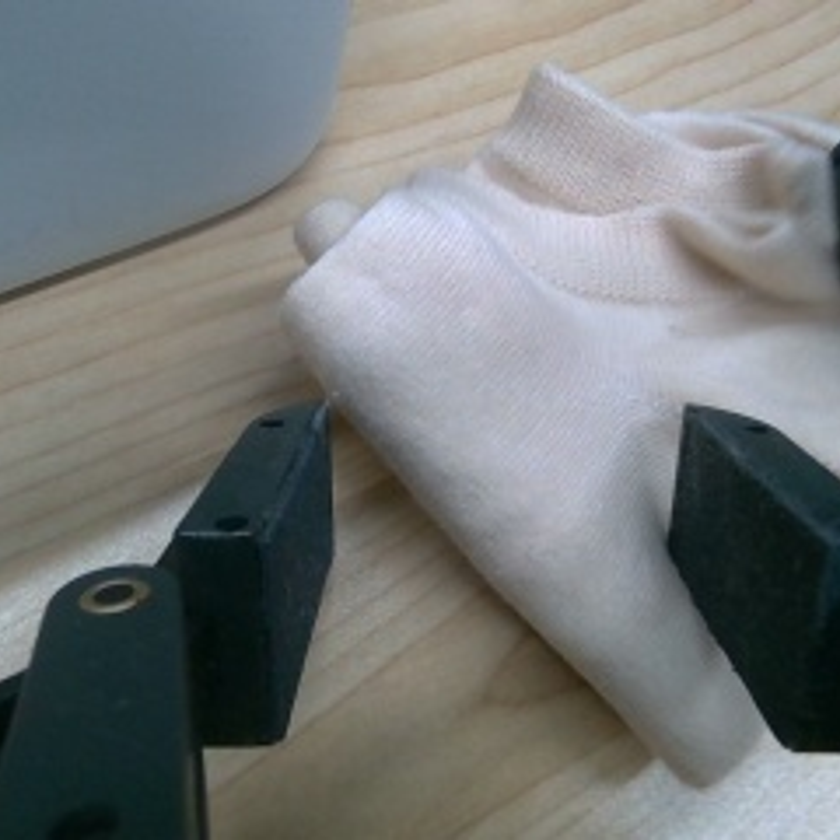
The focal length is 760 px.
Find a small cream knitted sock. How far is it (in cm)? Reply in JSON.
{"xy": [586, 285], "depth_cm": 10.7}
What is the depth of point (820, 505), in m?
0.069
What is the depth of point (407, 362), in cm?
9.0
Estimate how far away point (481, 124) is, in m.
0.156
